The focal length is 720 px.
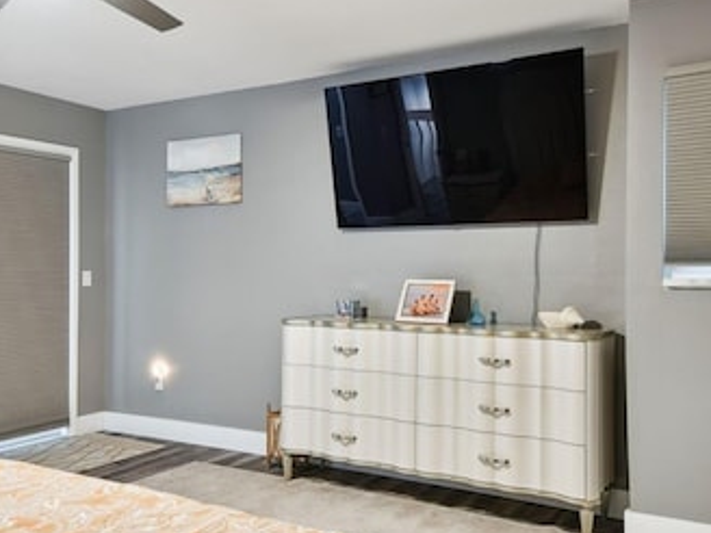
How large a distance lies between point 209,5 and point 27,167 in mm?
2389

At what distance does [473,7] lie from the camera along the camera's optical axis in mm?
3481

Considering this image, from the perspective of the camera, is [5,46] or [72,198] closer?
[5,46]

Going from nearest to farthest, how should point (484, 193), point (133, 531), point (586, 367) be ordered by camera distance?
point (133, 531) < point (586, 367) < point (484, 193)

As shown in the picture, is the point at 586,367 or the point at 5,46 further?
the point at 5,46

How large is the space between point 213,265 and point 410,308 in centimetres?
172

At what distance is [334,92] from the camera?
440cm

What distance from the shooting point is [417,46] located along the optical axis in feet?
13.5

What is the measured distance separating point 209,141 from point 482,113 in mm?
2200

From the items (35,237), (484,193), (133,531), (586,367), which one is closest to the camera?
(133,531)

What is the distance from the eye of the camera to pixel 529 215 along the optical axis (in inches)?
154

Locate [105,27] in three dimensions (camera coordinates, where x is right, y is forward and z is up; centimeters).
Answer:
(-133, 374, 127)

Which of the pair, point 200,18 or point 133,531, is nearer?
point 133,531

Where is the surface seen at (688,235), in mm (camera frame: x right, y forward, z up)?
(1482, 3213, 144)

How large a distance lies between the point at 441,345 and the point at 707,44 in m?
1.89

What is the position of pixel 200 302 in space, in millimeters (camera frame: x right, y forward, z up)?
(-1140, 5267, -257)

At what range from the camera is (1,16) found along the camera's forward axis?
3561mm

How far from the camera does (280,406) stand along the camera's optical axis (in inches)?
186

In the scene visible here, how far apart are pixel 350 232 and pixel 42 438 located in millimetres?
2719

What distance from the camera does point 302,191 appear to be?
15.7 feet

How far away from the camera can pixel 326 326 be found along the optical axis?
414 centimetres

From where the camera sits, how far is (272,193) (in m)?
4.93

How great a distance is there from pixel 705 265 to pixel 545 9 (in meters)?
1.44
